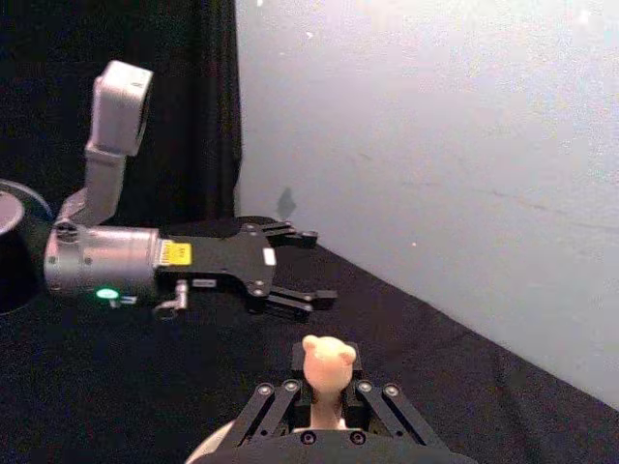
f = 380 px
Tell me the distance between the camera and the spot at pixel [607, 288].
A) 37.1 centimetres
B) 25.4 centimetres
A
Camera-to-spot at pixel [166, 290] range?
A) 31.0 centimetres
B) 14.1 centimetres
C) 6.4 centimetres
A
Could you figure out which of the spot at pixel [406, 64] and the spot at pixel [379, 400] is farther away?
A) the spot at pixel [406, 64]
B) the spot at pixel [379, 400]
A
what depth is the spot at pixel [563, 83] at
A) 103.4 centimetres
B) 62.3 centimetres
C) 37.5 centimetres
C
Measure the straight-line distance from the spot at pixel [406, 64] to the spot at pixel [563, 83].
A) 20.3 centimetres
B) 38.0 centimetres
A
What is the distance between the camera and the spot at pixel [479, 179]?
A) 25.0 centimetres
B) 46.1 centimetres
B
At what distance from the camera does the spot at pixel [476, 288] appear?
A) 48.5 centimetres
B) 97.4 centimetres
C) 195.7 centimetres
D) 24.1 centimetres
A
